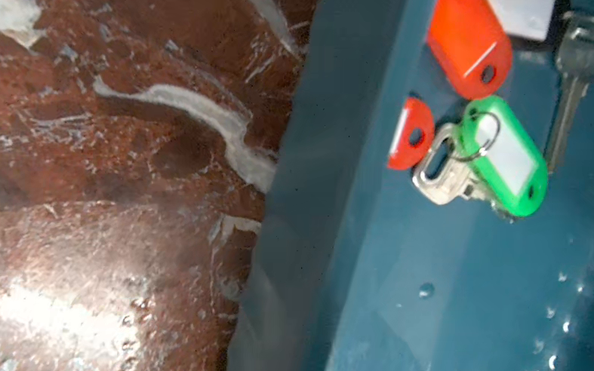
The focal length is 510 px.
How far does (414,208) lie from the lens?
0.596 ft

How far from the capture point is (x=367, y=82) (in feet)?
0.319

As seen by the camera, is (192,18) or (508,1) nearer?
(192,18)

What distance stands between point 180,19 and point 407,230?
10.1 cm

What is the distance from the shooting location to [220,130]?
0.149 metres

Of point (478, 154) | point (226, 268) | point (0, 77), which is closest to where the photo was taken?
point (0, 77)

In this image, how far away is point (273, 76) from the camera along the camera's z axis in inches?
5.99

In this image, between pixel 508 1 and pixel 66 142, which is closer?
pixel 66 142

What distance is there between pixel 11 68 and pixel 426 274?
0.148m

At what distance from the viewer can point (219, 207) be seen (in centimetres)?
15.5

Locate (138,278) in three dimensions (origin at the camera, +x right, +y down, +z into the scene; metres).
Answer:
(-0.049, 0.026, 0.149)

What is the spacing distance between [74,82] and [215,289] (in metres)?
0.074

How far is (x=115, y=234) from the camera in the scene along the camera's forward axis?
0.469 ft

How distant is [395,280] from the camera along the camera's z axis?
186 millimetres

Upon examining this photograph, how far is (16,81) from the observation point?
122mm

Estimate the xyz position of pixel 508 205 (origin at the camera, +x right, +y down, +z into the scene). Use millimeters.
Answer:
(71, 6, 193)

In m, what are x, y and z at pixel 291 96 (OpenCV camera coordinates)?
(-0.003, -0.026, 0.156)

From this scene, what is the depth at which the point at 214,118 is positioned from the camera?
0.147 meters

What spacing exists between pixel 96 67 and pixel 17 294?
0.212ft

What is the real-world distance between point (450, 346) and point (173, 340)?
0.105 meters

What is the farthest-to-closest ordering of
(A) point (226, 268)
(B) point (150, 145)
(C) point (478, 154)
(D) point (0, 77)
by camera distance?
(C) point (478, 154)
(A) point (226, 268)
(B) point (150, 145)
(D) point (0, 77)

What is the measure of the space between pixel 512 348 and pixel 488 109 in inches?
3.62

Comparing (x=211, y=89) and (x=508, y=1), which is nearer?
(x=211, y=89)
